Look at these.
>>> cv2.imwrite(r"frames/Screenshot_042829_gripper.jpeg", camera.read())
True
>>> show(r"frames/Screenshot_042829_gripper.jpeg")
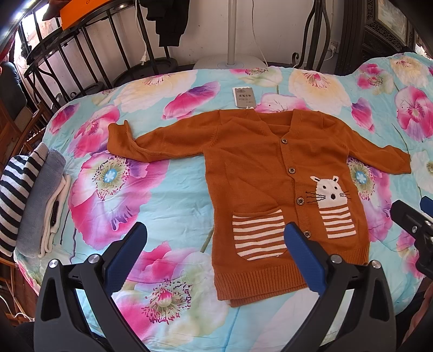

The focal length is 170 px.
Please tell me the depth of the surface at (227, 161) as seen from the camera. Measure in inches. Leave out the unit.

11.4

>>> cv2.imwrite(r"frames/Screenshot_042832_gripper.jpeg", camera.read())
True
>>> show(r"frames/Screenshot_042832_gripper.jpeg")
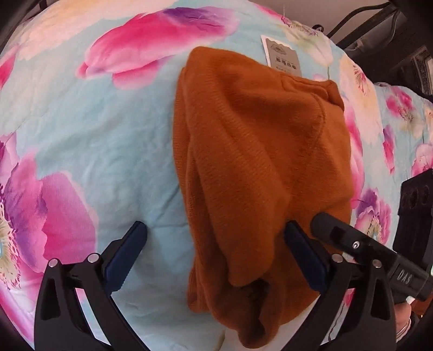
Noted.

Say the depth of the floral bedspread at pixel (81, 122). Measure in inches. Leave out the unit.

3.2

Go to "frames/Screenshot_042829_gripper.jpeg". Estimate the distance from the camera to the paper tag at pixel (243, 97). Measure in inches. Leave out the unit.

14.9

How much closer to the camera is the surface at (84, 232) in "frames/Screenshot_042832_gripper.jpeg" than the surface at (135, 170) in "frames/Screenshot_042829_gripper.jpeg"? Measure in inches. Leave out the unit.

8.8

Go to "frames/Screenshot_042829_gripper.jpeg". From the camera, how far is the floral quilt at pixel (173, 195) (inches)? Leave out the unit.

10.8

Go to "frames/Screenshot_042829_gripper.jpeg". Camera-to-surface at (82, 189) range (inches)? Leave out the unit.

11.2

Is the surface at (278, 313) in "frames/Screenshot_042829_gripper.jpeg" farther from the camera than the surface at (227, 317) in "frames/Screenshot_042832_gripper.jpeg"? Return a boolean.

True

